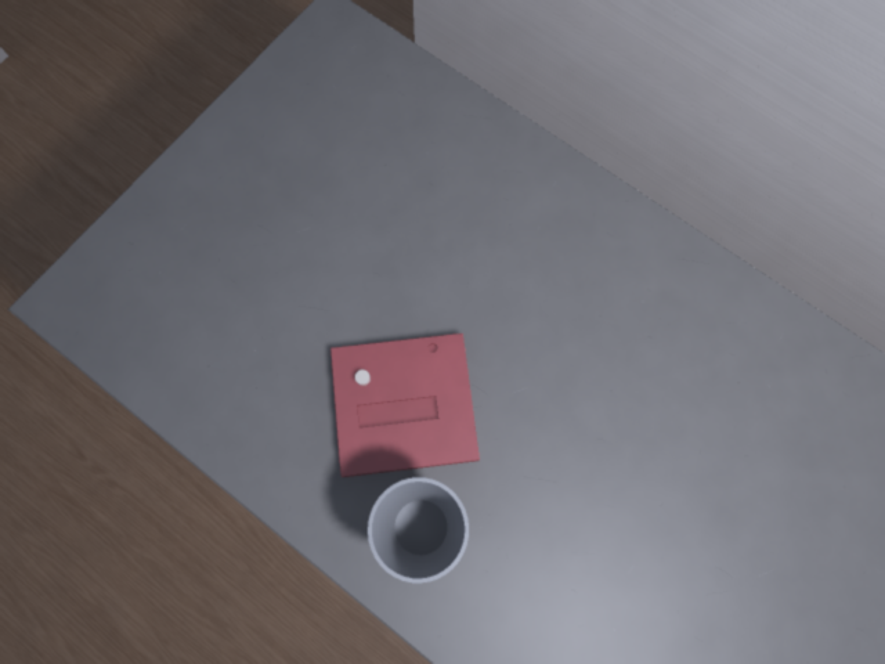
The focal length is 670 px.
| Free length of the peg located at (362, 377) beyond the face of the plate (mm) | 8 |
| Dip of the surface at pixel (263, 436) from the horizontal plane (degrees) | 0 |
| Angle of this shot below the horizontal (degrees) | 74 |
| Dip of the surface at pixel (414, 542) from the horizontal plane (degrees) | 1 |
